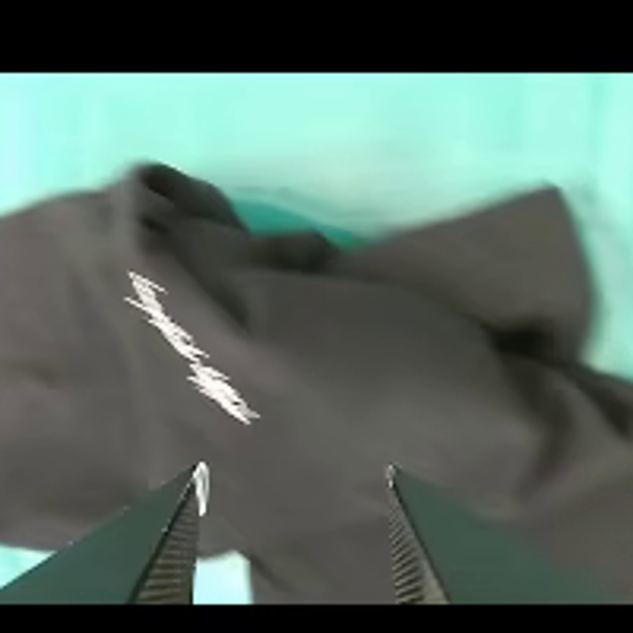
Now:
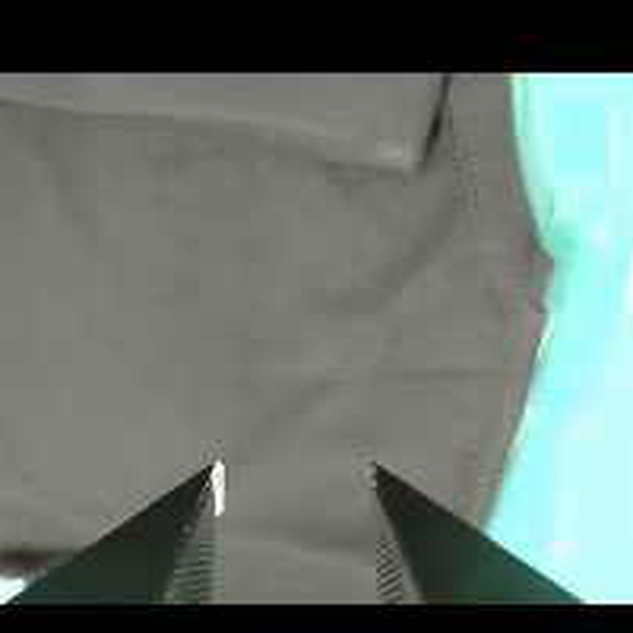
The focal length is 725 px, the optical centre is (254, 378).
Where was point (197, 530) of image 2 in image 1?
on the gripper
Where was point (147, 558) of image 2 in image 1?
on the gripper
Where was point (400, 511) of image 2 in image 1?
on the gripper
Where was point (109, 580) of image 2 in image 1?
on the gripper
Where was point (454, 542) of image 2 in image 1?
on the gripper
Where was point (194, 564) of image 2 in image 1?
on the gripper
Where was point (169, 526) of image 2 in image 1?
on the gripper
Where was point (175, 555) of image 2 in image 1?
on the gripper
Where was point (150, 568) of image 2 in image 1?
on the gripper
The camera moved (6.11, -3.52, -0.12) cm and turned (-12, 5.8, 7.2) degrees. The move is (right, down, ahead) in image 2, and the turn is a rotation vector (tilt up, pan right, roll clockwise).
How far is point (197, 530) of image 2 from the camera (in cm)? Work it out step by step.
In image 1: it moves with the camera, so can't triangulate
Depth: about 14.5 cm
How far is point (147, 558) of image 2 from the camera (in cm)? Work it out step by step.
In image 1: it moves with the camera, so can't triangulate
Depth: about 12.1 cm
